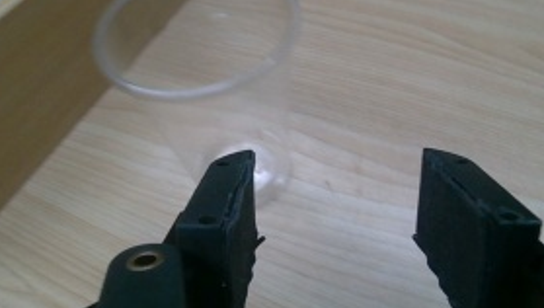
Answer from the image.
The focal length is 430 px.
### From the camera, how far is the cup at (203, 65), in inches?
approximately 9.4 in

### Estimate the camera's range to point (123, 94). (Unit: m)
approximately 0.264 m

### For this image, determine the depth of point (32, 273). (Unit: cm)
approximately 20.2 cm

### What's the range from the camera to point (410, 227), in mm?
approximately 193 mm

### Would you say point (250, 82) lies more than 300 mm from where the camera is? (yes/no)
no

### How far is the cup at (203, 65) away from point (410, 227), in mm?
approximately 139 mm

